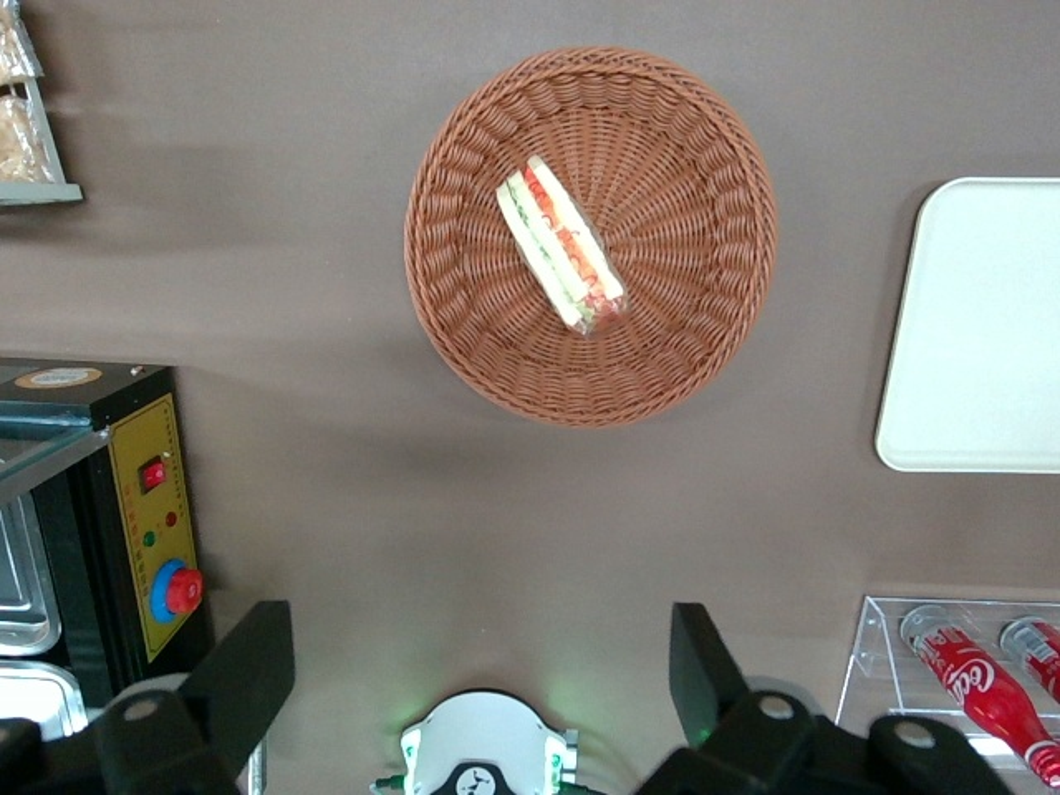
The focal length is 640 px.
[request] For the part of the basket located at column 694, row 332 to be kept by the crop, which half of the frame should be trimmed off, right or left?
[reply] left
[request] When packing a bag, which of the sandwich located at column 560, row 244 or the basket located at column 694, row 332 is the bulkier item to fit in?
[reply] the basket
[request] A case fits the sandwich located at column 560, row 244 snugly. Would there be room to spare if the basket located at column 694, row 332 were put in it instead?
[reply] no
